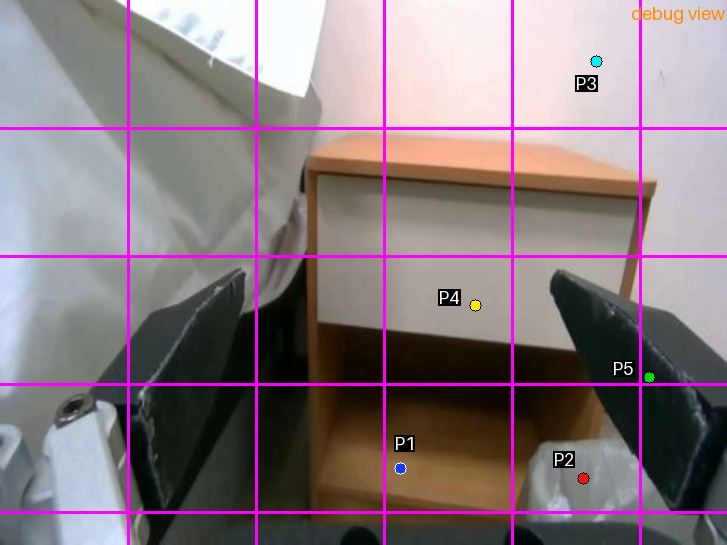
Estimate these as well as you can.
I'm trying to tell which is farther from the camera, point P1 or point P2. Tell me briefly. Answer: Looks like point P1.
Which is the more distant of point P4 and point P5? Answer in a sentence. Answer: Point P4, it's more distant.
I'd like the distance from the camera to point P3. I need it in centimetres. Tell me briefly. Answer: Maybe 65.3 cm.
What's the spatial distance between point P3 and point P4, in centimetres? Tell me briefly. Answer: 46.9 cm or so.
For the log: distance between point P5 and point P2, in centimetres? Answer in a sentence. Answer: My estimate is 27.5 cm.
